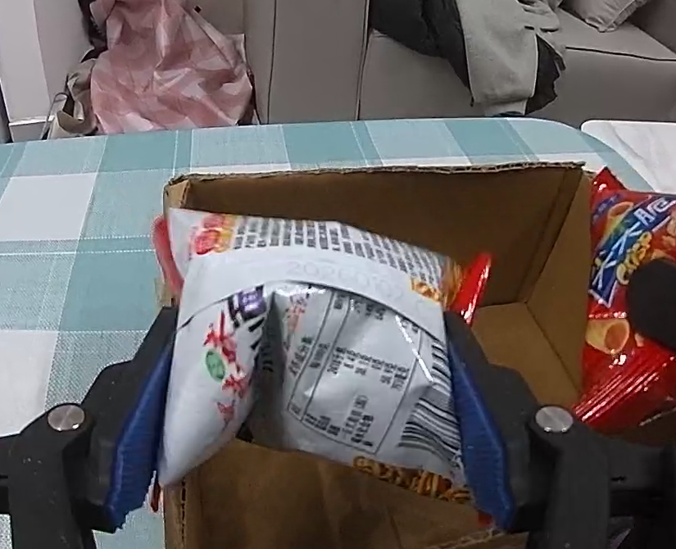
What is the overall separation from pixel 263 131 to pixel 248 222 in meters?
0.328

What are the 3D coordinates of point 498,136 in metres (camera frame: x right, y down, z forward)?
(0.154, -0.127, 0.449)

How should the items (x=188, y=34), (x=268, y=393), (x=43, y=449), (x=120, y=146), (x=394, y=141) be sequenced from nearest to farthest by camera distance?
(x=43, y=449) < (x=268, y=393) < (x=120, y=146) < (x=394, y=141) < (x=188, y=34)

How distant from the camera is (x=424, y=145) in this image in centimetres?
42.6

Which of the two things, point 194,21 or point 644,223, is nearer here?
point 644,223

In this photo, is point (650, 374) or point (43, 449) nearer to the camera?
point (43, 449)

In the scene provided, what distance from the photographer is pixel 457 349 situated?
0.104 m

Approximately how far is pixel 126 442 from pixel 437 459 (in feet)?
0.208

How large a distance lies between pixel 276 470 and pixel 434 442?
4.98 inches

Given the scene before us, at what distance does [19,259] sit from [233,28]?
145.9 centimetres

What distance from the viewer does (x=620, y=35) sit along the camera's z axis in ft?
3.834

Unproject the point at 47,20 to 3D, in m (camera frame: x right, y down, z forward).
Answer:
(-0.730, -0.609, 0.989)

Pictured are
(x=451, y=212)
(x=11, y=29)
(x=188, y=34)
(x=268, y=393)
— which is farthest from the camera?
(x=188, y=34)

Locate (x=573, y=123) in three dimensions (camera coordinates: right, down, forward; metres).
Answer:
(0.612, -0.366, 1.156)

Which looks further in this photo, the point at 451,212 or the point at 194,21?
the point at 194,21

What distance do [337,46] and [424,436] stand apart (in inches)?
36.58

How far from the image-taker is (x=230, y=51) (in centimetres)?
134.2

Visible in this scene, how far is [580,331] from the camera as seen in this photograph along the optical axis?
24.4cm

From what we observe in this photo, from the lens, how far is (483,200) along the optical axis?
226 millimetres

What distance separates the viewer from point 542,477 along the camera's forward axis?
0.246 feet

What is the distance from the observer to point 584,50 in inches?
40.67

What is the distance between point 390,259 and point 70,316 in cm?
22.6

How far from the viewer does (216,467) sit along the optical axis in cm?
20.4
